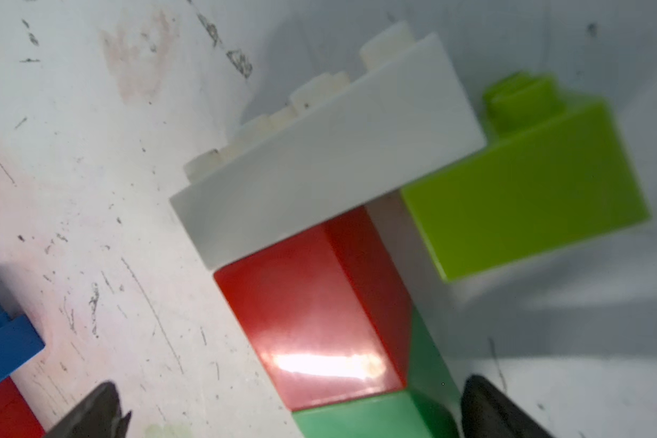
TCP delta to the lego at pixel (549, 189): right: 41 mm, up: 63 mm, back: 12 mm
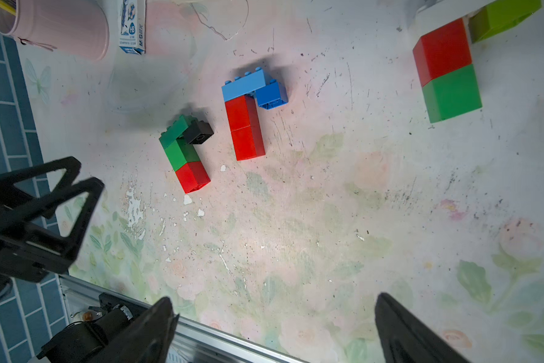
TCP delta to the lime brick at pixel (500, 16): right: 193 mm, up: 129 mm, forward: 156 mm
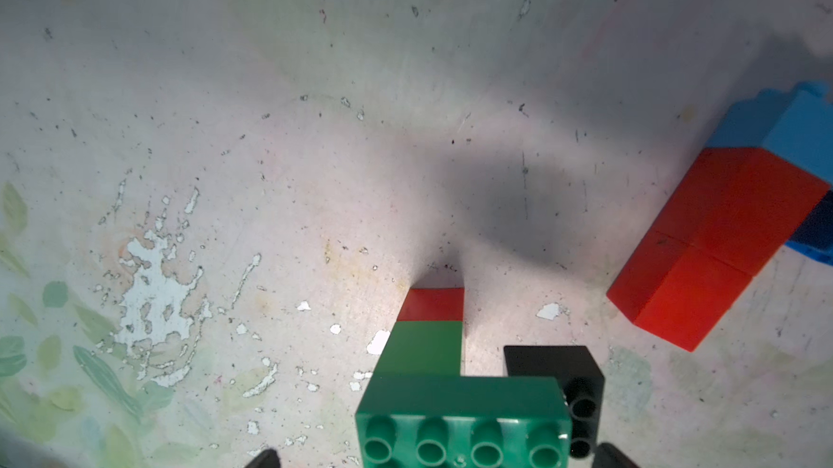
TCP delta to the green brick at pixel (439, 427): right: 2 mm, up: 18 mm, back: 5 mm
